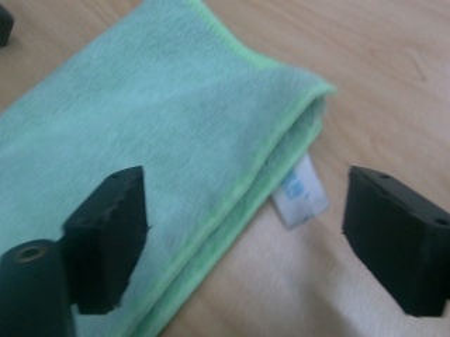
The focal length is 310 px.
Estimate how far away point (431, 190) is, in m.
0.130
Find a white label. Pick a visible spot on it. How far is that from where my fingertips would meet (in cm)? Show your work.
Where the fingertips would meet: pixel (243, 186), depth ≈ 11.2 cm
White label: pixel (301, 193), depth ≈ 13.1 cm
Ahead = object depth − fingertip depth = 13.1 − 11.2 = 1.9 cm
Right of the fingertips ≈ 2.7 cm
Down from the fingertips ≈ 0.4 cm
Distance = √(ahead² + right² + down²) = √(1.9² + 2.7² + 0.4²) = 3.3 cm
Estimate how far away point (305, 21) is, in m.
0.178
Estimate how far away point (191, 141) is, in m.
0.137
